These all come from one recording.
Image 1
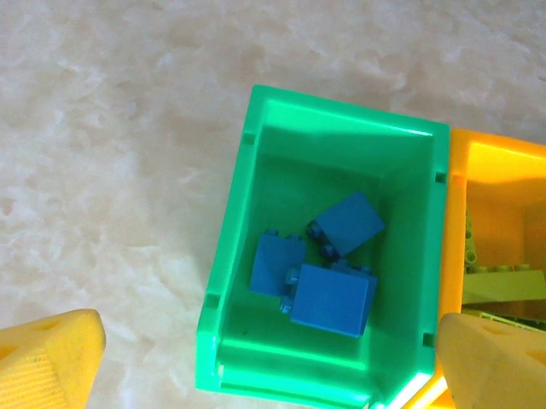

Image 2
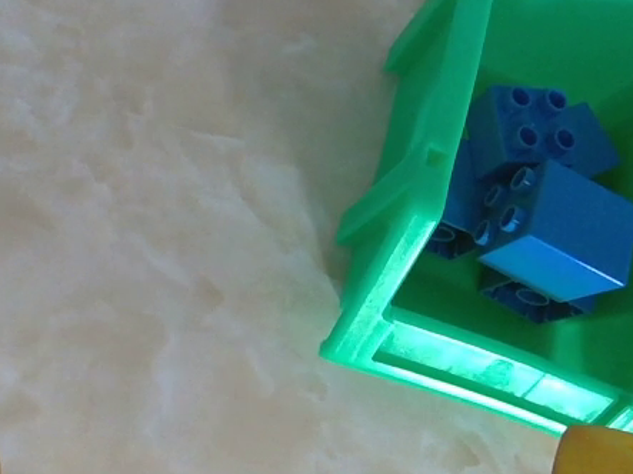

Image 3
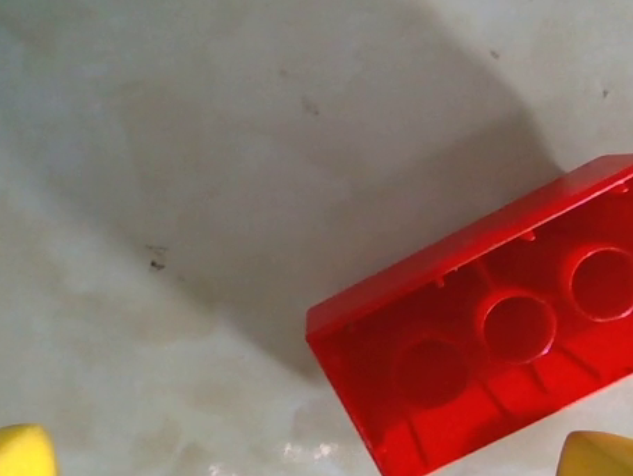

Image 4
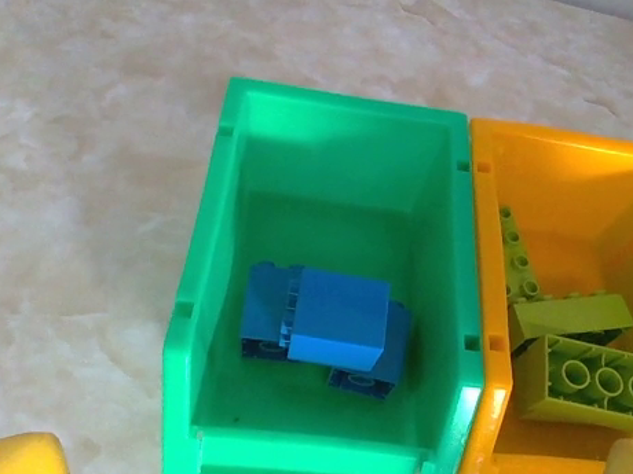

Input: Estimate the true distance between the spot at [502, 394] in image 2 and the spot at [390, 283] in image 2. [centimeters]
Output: 6.6 cm
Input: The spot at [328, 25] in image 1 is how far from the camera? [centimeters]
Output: 30.1 cm
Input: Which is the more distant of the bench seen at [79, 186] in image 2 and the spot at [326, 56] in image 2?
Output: the spot at [326, 56] in image 2
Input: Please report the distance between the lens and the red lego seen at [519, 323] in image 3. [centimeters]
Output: 9.2 cm
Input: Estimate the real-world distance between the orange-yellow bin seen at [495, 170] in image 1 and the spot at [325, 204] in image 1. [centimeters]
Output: 11.6 cm
